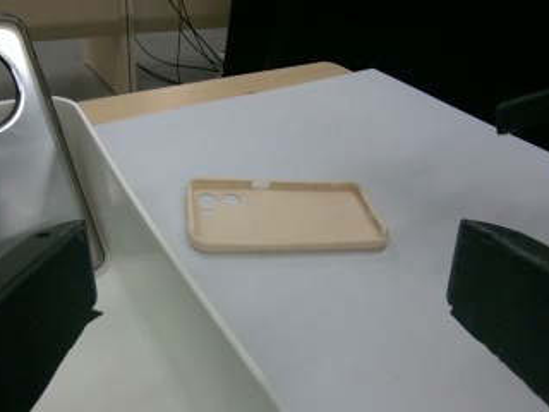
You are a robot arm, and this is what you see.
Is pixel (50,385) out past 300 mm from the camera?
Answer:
No.
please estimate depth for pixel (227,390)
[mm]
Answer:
Somewhere near 146 mm.
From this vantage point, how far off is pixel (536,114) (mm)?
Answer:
Close to 295 mm.
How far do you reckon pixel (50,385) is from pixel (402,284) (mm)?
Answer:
They're about 247 mm apart.
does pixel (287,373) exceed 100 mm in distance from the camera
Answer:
Yes.
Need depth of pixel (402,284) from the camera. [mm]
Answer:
That's 299 mm.
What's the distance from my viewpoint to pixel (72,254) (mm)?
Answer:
Maybe 79 mm.
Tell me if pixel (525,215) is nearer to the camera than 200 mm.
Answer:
No.
